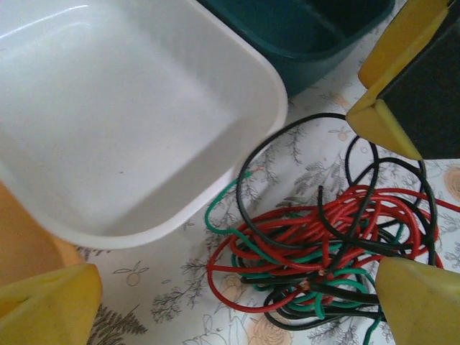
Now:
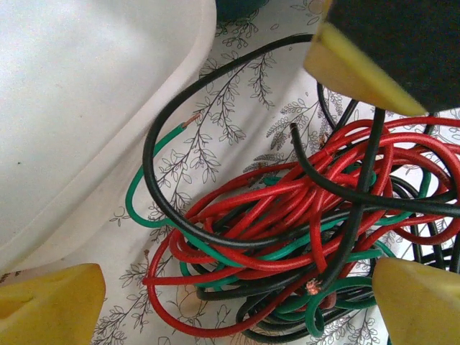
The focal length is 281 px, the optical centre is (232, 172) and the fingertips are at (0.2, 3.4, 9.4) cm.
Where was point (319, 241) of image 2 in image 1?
[327, 253]
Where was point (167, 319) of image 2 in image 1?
[217, 295]
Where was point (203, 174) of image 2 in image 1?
[247, 203]
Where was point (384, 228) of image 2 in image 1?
[369, 258]
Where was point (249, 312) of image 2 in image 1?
[273, 299]
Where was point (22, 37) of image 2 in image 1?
[132, 86]
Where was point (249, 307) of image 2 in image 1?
[274, 296]
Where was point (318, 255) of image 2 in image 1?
[325, 261]
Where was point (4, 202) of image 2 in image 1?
[107, 198]
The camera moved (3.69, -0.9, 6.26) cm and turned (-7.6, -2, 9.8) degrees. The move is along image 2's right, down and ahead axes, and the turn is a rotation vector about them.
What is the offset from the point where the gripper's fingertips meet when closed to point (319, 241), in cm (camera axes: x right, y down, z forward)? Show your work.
Match in image 1: (327, 253)
Lens distortion: small
With the camera's turn undone = (327, 253) rotated by (7.6, 2, -9.8) degrees = (345, 197)
Shift in y = 197 - 241 = -44 px
Pixels from centre = 197 - 172 = 25 px
Depth = (focal length * move down - pixels from centre * move ahead) / shift = (281 * (-0.9) - 25 * 6.26) / (-44) = (-252.9 - 156.5) / (-44) = -409.4 / (-44) = 9.3 cm
Right of the camera = (x - centre x) * depth / focal length = (319 - 232) * 9.3 / 281 = 2.9 cm
Down from the camera = (y - centre y) * depth / focal length = (241 - 172) * 9.3 / 281 = 2.3 cm
From the fingertips = (right, down, depth) - fingertips = (2.9, 2.3, 9.3) - (0.2, 3.4, 9.4) = (2.7, -1.1, -0.1) cm
Between the fingers? maybe
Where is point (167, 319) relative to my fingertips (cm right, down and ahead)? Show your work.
Match in image 1: (217, 295)
Lens distortion: small
With the camera's turn undone = (217, 295) rotated by (7.6, 2, -9.8) degrees = (244, 253)
Shift in x = 244 - 167 = 77 px
Pixels from centre = 244 - 232 = 12 px
Depth = (focal length * move right - pixels from centre * move ahead) / shift = (281 * 3.69 - 12 * 6.26) / 77 = (1036.89 - 75.12) / 77 = 961.77 / 77 = 12.5 cm
Right of the camera = (x - centre x) * depth / focal length = (167 - 232) * 12.5 / 281 = -2.9 cm
Down from the camera = (y - centre y) * depth / focal length = (319 - 172) * 12.5 / 281 = 6.5 cm
From the fingertips = (right, down, depth) - fingertips = (-2.9, 6.5, 12.5) - (0.2, 3.4, 9.4) = (-3.1, 3.1, 3.1) cm
Between the fingers? no
